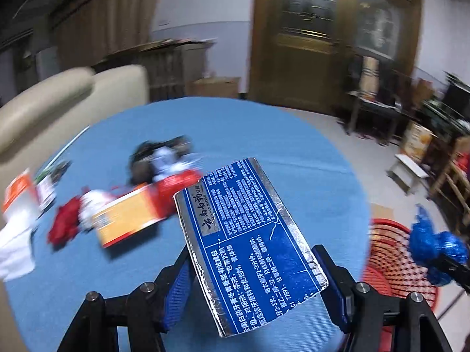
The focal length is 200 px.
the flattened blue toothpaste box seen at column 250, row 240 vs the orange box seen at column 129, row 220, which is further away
orange box
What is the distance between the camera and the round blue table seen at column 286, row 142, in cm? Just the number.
44.5
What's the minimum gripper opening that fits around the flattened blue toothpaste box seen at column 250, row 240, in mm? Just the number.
56
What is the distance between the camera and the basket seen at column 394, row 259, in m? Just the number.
0.360
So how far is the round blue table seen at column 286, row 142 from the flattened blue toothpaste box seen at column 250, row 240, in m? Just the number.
0.386
